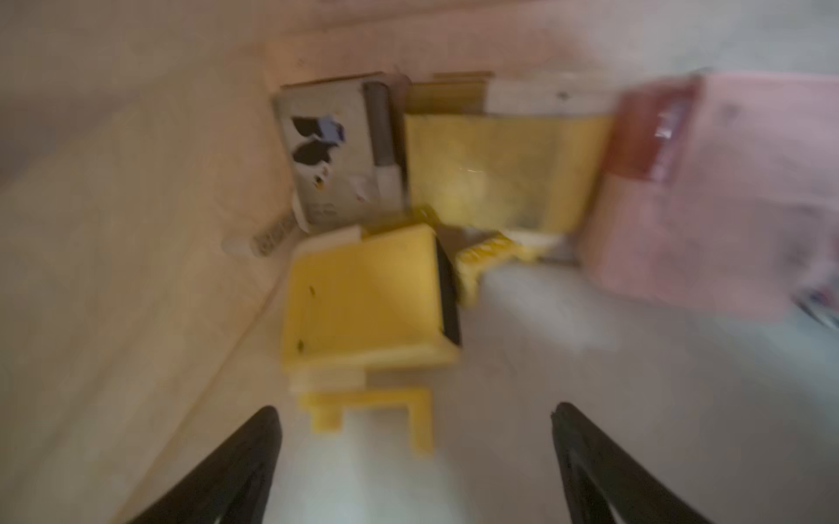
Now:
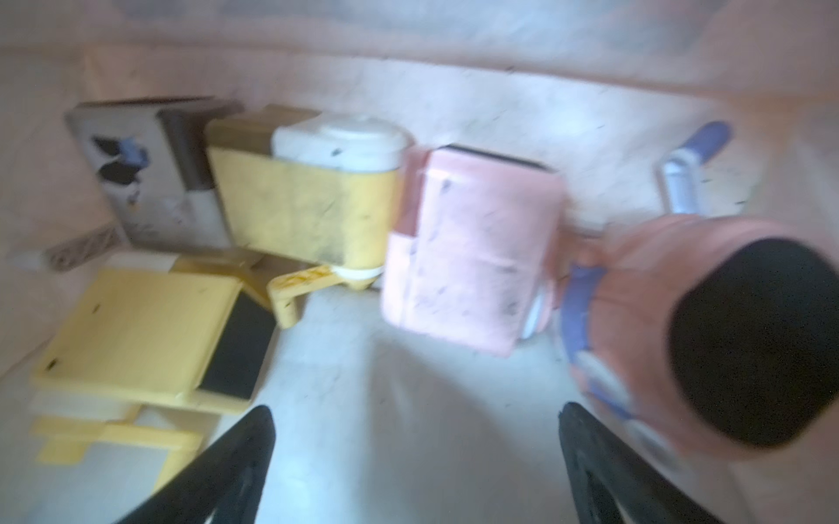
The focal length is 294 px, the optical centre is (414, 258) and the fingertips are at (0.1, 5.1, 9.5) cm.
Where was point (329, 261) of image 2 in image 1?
[520, 227]
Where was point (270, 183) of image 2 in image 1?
[471, 145]
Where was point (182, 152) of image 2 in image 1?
[377, 125]
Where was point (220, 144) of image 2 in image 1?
[417, 111]
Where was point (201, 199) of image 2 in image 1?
[386, 174]
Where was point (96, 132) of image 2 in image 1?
[296, 114]
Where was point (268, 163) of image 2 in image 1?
[473, 122]
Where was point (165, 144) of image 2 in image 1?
[364, 117]
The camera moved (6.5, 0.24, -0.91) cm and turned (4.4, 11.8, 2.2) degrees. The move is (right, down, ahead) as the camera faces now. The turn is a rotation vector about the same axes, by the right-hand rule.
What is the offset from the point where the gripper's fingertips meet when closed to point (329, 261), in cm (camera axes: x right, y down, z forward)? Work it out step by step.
In image 1: (520, 227)
Lens distortion: small
With the camera's turn undone = (520, 227) rotated by (-4.4, -11.8, -2.2) degrees = (454, 248)
Shift in x = 454 − 329 = 125 px
Pixels from centre = 454 − 414 = 40 px
Depth = (focal length × move right − pixels from centre × move ahead) ÷ shift = (294 × 6.5 − 40 × (-0.91)) ÷ 125 = (1911 − (-36.4)) ÷ 125 = 1947.4 ÷ 125 = 15.6 cm
Right of the camera = (x − centre x) × depth ÷ focal length = (329 − 414) × 15.6 ÷ 294 = -4.5 cm
Down from the camera = (y − centre y) × depth ÷ focal length = (261 − 258) × 15.6 ÷ 294 = 0.2 cm
From the fingertips = (right, down, depth) − fingertips = (-4.5, 0.2, 15.6) − (0.1, 5.1, 9.5) = (-4.6, -4.9, 6.1) cm
Would the fingertips close on that exact spot? no
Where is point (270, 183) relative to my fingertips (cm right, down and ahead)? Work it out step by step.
In image 1: (471, 145)
Lens distortion: small
With the camera's turn undone = (471, 145) rotated by (-4.4, -11.8, -2.2) degrees = (405, 171)
Shift in x = 405 − 270 = 135 px
Pixels from centre = 405 − 414 = -9 px
Depth = (focal length × move right − pixels from centre × move ahead) ÷ shift = (294 × 6.5 − (-9) × (-0.91)) ÷ 135 = (1911 − 8.19) ÷ 135 = 1902.81 ÷ 135 = 14.1 cm
Right of the camera ≈ -6.9 cm
Down from the camera ≈ -3.4 cm
From the fingertips = (right, down, depth) − fingertips = (-6.9, -3.4, 14.1) − (0.1, 5.1, 9.5) = (-7.0, -8.5, 4.6) cm
Would the fingertips close on that exact spot? no
